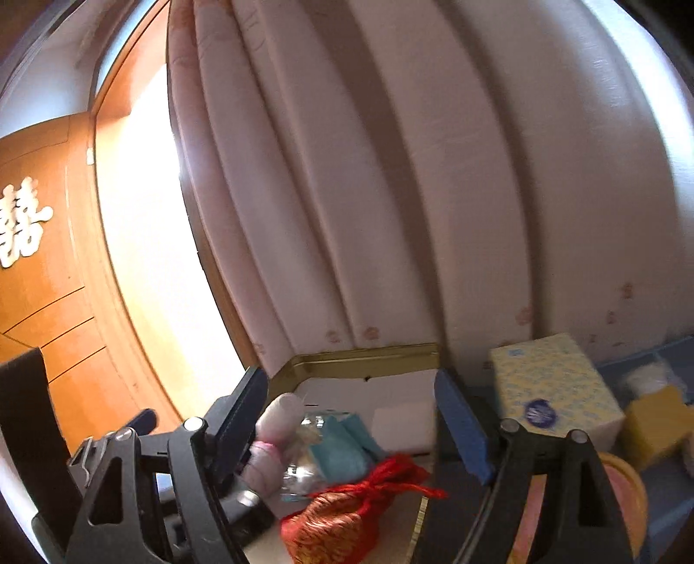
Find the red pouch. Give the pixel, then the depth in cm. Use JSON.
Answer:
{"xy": [347, 516], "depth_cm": 11.7}

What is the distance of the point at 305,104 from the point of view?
0.609 feet

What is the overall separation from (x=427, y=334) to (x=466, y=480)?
6.18 inches

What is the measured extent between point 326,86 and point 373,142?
0.071 meters

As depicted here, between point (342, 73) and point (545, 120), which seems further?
point (342, 73)

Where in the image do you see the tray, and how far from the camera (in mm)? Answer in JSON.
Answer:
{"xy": [369, 354], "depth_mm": 311}

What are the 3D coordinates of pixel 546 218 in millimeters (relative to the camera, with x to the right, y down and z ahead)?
(173, -70, 181)

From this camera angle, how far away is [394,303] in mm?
267

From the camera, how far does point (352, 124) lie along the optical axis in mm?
198

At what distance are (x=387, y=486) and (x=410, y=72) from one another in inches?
11.87

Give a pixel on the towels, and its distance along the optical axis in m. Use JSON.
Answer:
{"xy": [269, 451], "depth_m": 0.195}

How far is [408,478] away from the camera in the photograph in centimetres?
13.1

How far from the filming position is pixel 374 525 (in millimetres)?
113

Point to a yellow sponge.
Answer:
(659, 425)

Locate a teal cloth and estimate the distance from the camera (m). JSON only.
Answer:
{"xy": [343, 447], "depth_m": 0.176}

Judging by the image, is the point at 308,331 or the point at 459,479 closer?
the point at 459,479

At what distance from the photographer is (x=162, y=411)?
0.856 meters

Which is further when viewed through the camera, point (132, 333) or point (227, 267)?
point (132, 333)

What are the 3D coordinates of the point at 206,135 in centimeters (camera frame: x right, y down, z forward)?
(-16.4, -18.6, 23.2)

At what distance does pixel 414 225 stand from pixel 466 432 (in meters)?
0.193

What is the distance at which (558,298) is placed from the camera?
20.3 centimetres

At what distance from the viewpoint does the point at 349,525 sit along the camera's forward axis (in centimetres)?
11.1
